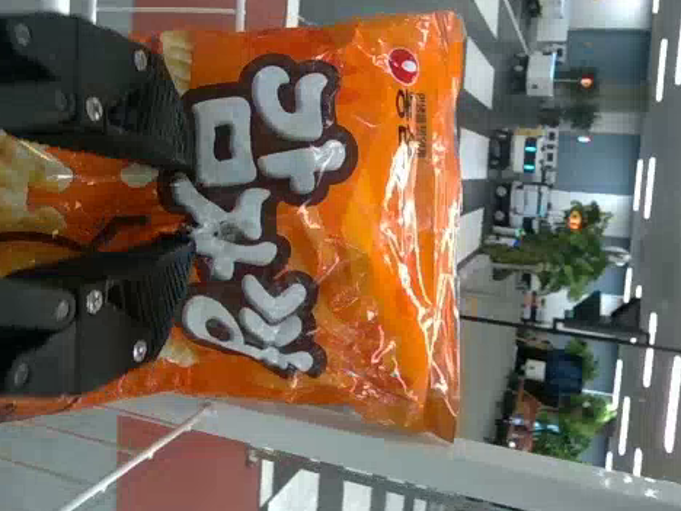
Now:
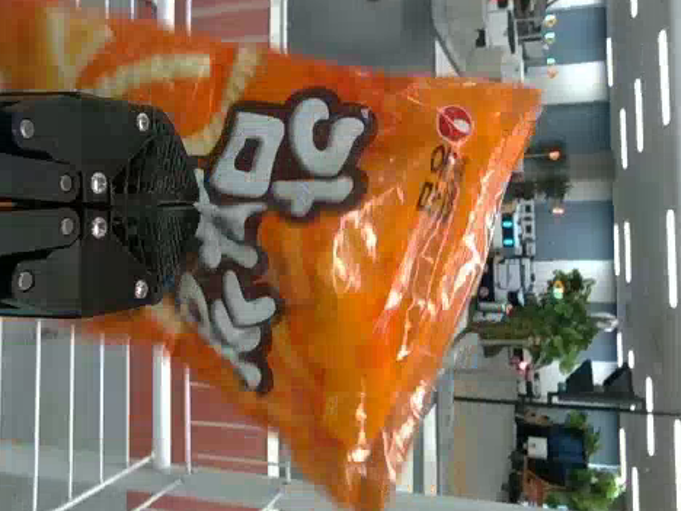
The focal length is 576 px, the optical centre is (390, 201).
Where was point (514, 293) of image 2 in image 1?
[529, 219]
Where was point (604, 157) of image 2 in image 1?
[638, 89]
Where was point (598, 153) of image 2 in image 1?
[633, 84]
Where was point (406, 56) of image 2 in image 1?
out of view
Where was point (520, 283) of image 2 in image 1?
[536, 210]
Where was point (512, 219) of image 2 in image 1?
[536, 145]
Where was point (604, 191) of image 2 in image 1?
[633, 124]
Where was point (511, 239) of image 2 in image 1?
[532, 165]
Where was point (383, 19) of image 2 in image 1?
out of view
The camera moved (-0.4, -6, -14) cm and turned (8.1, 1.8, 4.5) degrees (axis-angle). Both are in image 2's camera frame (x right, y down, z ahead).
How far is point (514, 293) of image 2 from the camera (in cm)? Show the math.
Same point in image 1: (529, 219)
Lens distortion: small
With the camera's turn undone = (529, 219) rotated by (-8.1, -1.8, -4.5) degrees = (516, 291)
Disparity in x = 516 − 514 = 2 px, too small to triangulate
Estimated depth ≈ 816.2 cm
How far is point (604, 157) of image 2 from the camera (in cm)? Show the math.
Same point in image 1: (638, 89)
Lens distortion: small
With the camera's turn undone = (638, 89) rotated by (-8.1, -1.8, -4.5) degrees = (606, 155)
Disparity in x = 606 − 604 = 2 px, too small to triangulate
Estimated depth ≈ 843.2 cm
